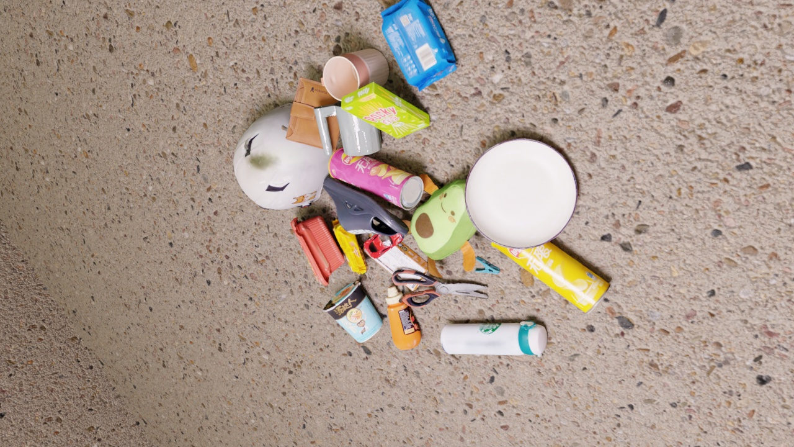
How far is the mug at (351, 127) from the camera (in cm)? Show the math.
Edges: (318, 131), (380, 131)
True size ≈ 12.3 cm
Size in pixels = 380 - 318 = 62 px
Focal length ≈ 570 px
Distance = focal length × true size / size in pixels = 570 × 12.3 / 62 = 113.1 cm
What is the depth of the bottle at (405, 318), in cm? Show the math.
Edges: (395, 286), (407, 350)
True size ≈ 15.1 cm
Size in pixels = √((407 - 395)² + (350 - 286)²) = 65 px
Distance = focal length × true size / size in pixels = 570 × 15.1 / 65 = 132.4 cm
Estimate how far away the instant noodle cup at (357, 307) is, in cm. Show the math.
Edges: (337, 292), (377, 332)
True size ≈ 13.6 cm
Size in pixels = √((377 - 337)² + (332 - 292)²) = 57 px
Distance = focal length × true size / size in pixels = 570 × 13.6 / 57 = 136.0 cm
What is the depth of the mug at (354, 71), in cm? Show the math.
Edges: (322, 84), (387, 61)
True size ≈ 13.2 cm
Size in pixels = √((387 - 322)² + (84 - 61)²) = 69 px
Distance = focal length × true size / size in pixels = 570 × 13.2 / 69 = 109.0 cm
